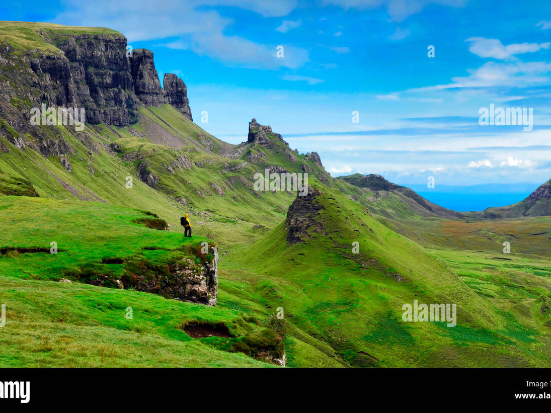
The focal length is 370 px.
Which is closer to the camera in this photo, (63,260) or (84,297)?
(84,297)

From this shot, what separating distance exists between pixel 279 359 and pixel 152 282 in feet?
71.9

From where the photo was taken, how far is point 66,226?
6522 centimetres

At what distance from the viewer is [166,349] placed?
3062 cm

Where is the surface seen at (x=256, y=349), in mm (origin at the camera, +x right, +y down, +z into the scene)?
(-2273, 16980, 43914)

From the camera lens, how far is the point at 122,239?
62.4 metres

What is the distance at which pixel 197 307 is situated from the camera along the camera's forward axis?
49939 millimetres

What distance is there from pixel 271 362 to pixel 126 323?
18.2 m

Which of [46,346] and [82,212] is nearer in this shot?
[46,346]

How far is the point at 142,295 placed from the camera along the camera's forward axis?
48.2 meters

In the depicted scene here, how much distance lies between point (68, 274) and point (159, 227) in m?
31.6

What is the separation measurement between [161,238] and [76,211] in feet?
79.9

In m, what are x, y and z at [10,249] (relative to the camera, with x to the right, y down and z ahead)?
(-37.02, 6.03, 52.07)

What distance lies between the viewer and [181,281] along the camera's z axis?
5797 centimetres

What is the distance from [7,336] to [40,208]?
2294 inches

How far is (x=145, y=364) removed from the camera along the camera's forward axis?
25696 mm

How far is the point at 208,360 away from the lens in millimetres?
29801

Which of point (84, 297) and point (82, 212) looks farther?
point (82, 212)

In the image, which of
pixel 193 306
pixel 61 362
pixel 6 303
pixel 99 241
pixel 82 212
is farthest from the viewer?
pixel 82 212

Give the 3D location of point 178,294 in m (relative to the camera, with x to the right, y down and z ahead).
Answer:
(-14.96, 13.63, 57.38)

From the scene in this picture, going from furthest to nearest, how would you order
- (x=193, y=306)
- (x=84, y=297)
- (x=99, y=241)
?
(x=99, y=241), (x=193, y=306), (x=84, y=297)

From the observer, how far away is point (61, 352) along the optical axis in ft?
83.7
